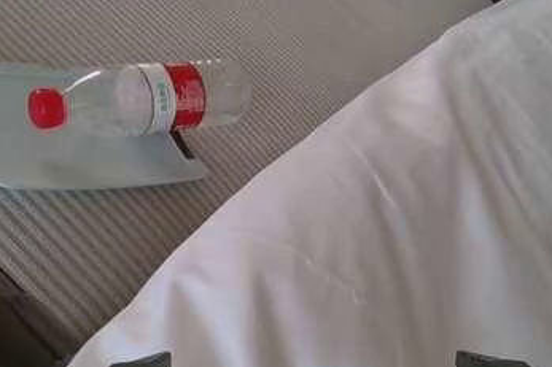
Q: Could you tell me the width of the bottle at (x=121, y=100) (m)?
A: 0.061 meters
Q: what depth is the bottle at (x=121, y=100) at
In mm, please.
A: 537 millimeters
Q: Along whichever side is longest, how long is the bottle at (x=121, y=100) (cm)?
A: 21.2 centimeters
